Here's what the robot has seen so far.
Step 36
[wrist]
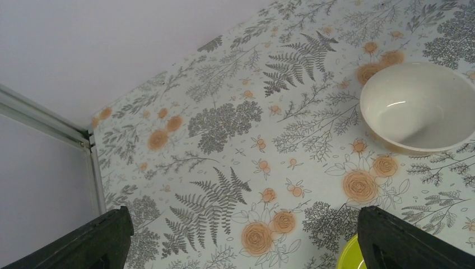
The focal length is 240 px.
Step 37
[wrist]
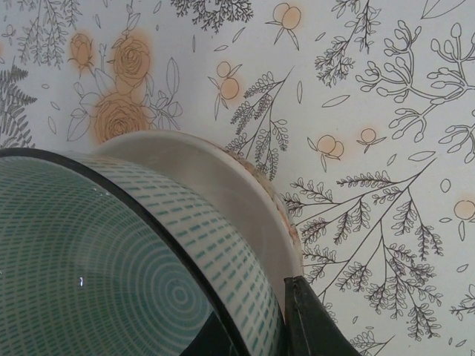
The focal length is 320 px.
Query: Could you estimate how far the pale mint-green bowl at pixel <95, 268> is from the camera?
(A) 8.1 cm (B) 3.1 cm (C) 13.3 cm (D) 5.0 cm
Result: C
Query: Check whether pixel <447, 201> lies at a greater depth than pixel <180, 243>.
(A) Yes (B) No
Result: A
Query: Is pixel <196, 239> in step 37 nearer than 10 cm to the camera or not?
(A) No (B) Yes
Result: B
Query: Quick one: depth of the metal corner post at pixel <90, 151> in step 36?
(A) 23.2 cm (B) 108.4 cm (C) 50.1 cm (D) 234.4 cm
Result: C
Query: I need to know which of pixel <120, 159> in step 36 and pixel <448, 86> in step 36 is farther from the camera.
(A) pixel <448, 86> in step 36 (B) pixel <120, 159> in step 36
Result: B
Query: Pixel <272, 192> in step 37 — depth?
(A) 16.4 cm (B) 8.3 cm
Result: A
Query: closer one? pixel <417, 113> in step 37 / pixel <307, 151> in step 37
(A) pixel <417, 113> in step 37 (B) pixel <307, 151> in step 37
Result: A
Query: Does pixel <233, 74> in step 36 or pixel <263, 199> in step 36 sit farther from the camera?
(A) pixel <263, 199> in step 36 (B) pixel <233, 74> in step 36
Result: B
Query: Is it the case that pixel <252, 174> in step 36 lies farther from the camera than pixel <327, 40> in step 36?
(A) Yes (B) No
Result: B
